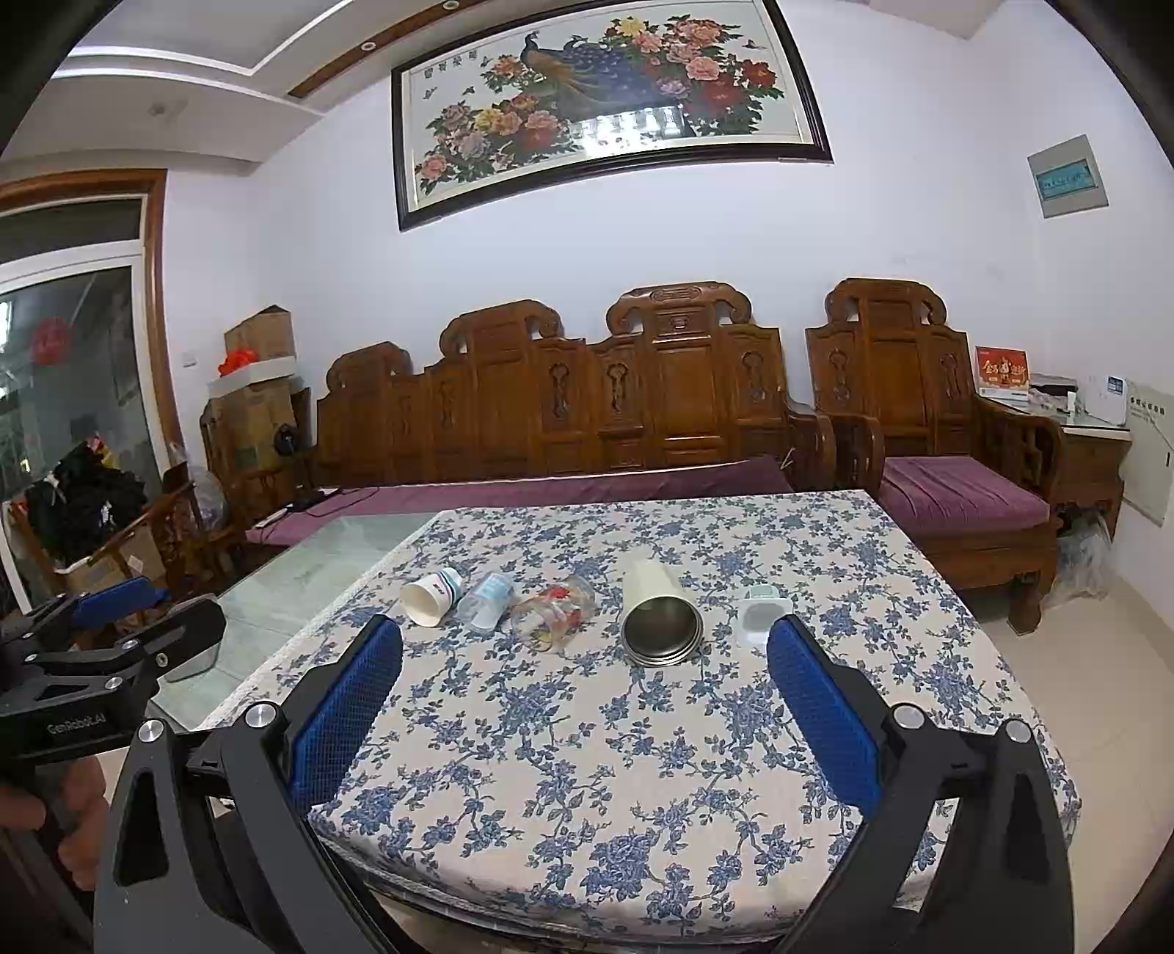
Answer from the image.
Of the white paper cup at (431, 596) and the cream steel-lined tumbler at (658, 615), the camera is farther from the white paper cup.
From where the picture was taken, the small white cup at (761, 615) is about 20.2 inches away.
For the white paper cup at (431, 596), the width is 2.7 inches.
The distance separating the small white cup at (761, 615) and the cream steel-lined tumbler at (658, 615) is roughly 5.3 inches.
